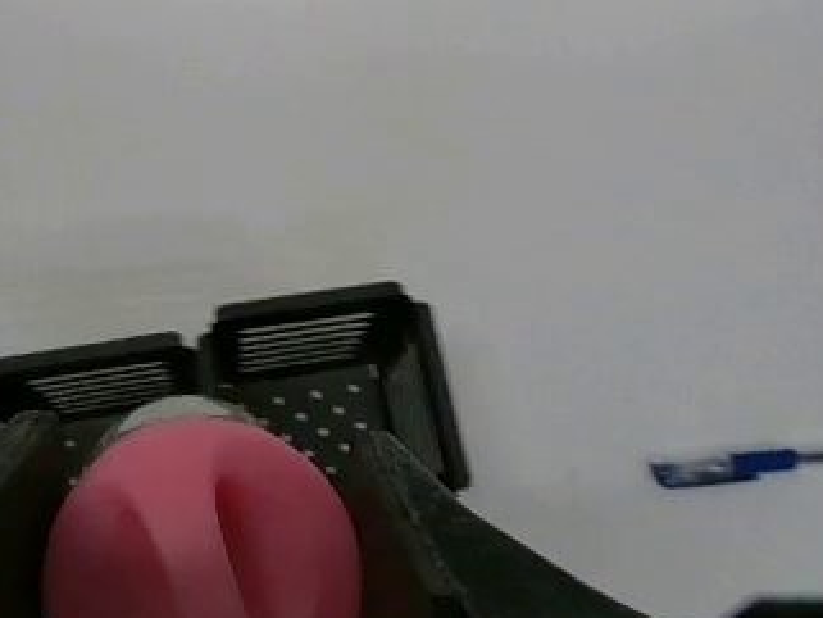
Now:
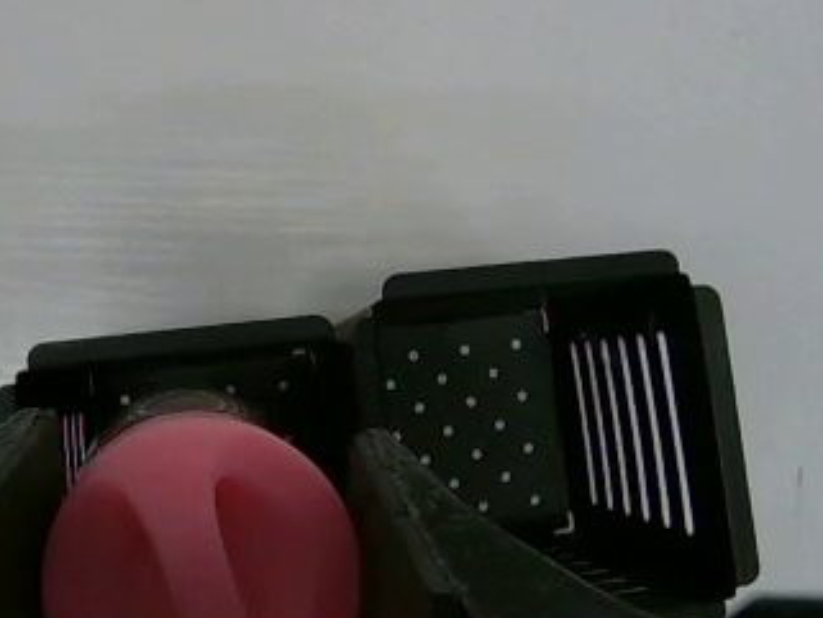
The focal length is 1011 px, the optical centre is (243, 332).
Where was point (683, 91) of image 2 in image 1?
[459, 207]
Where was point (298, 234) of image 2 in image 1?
[191, 320]
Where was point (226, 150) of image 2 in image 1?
[138, 265]
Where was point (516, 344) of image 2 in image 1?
[352, 389]
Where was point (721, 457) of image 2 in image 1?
[442, 410]
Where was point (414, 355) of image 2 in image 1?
[278, 400]
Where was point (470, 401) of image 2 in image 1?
[321, 431]
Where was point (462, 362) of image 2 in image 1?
[314, 403]
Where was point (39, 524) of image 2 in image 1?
on the gripper
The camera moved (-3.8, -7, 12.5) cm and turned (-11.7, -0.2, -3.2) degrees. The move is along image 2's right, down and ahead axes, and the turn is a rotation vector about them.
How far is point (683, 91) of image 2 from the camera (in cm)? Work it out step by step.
Same point in image 1: (459, 207)
Lens distortion: small
Corrected for the turn = (459, 207) rotated by (11.7, 0.2, 3.2) degrees = (486, 2)
Parallax in x = 486 − 683 = -197 px
Pixels from centre = 486 − 243 = 243 px
Depth = (focal length × move right − pixels from centre × move ahead) ÷ parallax = (1011 × (-3.8) − 243 × 12.5) ÷ (-197) = (-3841.8 − 3037.5) ÷ (-197) = -6879.3 ÷ (-197) = 34.9 cm
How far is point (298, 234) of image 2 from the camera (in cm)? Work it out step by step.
Same point in image 1: (191, 320)
Lens distortion: small
Corrected for the turn = (191, 320) rotated by (11.7, 0.2, 3.2) degrees = (200, 107)
Parallax in y = 107 − 234 = -127 px
Pixels from centre = 107 − 332 = -225 px
Depth = (focal length × move down − pixels from centre × move ahead) ÷ parallax = (1011 × (-7) − (-225) × 12.5) ÷ (-127) = (-7077 − (-2812.5)) ÷ (-127) = -4264.5 ÷ (-127) = 33.6 cm
